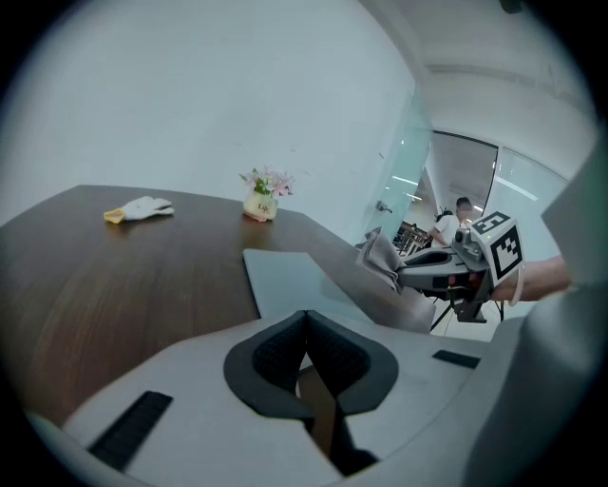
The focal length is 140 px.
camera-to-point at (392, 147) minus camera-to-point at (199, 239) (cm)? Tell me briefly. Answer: 84.0 centimeters behind.
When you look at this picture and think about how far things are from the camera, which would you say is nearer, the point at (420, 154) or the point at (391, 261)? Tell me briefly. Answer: The point at (391, 261) is closest.
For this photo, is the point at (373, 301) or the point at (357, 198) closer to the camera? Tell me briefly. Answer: That's the point at (373, 301).
